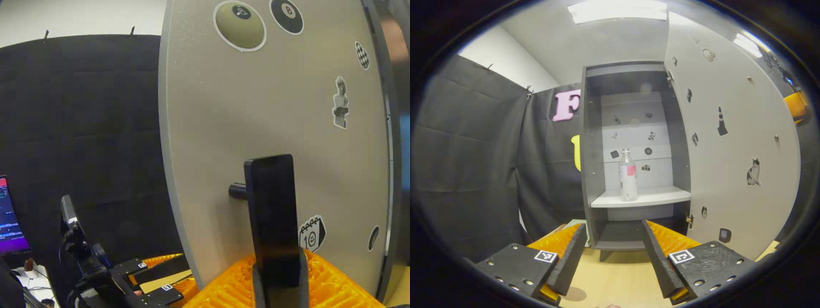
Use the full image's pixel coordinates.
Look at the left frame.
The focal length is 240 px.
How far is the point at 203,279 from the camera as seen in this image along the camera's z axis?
0.366ft

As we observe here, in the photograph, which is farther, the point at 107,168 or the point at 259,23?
the point at 107,168

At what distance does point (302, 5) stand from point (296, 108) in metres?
0.136

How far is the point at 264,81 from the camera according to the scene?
143mm

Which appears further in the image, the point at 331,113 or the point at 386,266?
the point at 386,266

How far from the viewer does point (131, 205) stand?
2.587 ft

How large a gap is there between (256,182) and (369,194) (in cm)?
23.1

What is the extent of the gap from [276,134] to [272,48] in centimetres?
7.4

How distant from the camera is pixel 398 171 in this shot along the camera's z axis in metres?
0.256

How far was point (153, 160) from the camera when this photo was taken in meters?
0.827

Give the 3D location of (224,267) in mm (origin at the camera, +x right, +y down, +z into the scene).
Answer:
(7, 74, 120)

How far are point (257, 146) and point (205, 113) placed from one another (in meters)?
0.041

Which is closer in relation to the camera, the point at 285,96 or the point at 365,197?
the point at 285,96

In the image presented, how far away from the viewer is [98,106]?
747 millimetres

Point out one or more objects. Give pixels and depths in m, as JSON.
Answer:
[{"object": "cabinet door", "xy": [267, 108], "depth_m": 0.143}]

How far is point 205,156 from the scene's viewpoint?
0.121 meters

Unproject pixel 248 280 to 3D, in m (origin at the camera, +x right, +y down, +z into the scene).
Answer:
(0.017, 0.073, 0.100)

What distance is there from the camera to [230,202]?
0.126 meters
